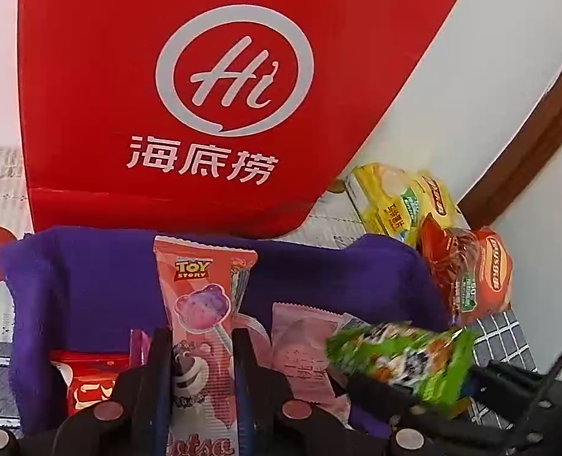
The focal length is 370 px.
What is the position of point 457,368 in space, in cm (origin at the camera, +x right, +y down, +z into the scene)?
(9.2, 6.7, 16.3)

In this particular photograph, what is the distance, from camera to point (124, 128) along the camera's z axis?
0.188 metres

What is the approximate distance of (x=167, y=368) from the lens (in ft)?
0.293

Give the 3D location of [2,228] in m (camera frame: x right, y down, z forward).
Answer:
(-0.206, -0.002, 0.220)

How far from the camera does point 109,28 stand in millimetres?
137

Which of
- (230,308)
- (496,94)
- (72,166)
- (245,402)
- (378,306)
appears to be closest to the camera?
(245,402)

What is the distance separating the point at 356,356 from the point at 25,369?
17.6 cm

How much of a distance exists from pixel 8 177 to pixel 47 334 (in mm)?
164

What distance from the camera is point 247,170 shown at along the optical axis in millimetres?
241

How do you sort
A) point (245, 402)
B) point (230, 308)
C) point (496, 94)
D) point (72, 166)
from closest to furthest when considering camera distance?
1. point (245, 402)
2. point (230, 308)
3. point (72, 166)
4. point (496, 94)

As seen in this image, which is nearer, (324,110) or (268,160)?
(324,110)

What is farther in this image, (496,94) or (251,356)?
(496,94)

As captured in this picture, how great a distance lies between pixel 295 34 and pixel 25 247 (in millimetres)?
199

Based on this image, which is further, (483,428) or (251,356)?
(483,428)

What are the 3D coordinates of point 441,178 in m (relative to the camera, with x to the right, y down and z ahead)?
(0.271, -0.082, 0.577)

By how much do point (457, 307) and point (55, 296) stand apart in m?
0.354

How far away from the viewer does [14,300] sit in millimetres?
177

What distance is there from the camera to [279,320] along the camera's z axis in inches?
10.20

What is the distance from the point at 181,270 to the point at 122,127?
0.111 metres

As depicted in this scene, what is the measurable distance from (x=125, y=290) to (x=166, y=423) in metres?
0.167

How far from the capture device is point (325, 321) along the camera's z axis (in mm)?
259

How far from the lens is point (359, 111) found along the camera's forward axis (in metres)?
0.227

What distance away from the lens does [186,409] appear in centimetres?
9.0
